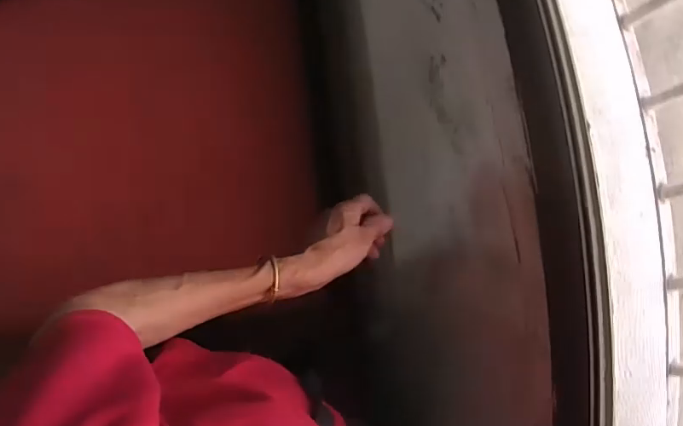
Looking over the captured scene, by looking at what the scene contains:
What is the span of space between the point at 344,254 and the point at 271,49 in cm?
63.0

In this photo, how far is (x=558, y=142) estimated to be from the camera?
456mm

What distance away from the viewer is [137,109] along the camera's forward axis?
3.049ft

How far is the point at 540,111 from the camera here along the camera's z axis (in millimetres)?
481

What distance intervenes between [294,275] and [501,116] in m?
0.285

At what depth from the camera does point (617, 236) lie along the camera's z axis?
547 millimetres

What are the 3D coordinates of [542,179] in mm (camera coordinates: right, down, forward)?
(198, -29, 494)

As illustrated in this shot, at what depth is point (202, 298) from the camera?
0.432 m

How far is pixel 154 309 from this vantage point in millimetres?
398

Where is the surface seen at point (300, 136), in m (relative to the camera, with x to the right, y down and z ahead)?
(-0.080, -0.149, 1.023)

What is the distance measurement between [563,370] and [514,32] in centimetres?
34.7

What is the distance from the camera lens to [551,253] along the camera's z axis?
0.492 meters

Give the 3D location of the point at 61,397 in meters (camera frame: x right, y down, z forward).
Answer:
(-0.133, 0.094, 0.221)

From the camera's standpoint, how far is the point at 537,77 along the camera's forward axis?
47.6cm

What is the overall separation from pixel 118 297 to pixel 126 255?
1.764 feet

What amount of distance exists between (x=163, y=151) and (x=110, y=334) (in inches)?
26.74

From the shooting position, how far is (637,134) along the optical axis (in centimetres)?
58.4
